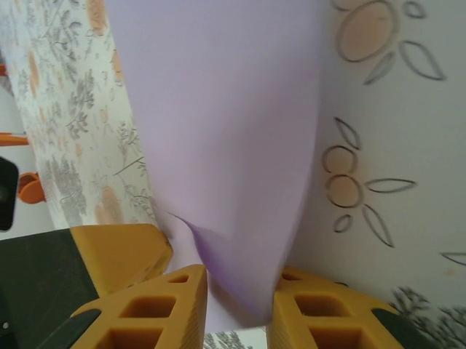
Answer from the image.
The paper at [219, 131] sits 5 cm from the gripper's fingertips.
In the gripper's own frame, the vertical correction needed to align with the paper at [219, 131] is 4 cm up.
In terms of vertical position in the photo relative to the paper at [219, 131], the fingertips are further down.
